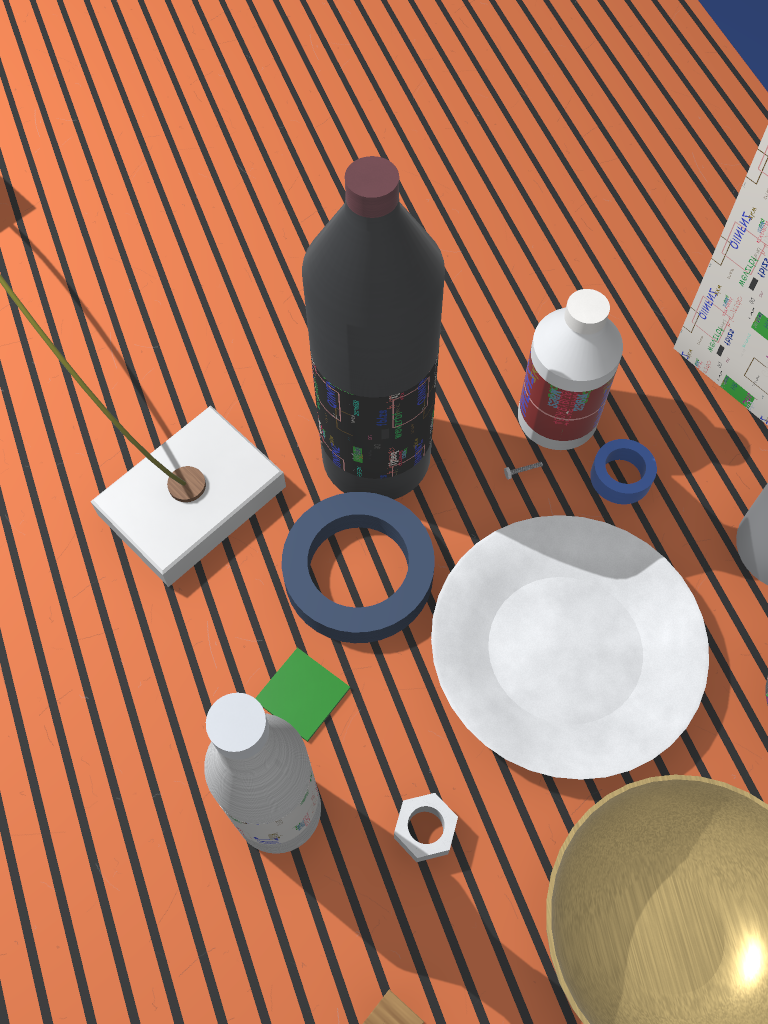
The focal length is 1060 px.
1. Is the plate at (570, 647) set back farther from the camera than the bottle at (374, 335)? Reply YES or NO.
YES
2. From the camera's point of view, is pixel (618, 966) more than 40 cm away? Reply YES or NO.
YES
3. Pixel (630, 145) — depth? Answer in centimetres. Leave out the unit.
100.7
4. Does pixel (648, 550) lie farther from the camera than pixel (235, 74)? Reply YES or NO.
NO
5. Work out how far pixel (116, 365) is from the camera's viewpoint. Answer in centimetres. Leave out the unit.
89.9
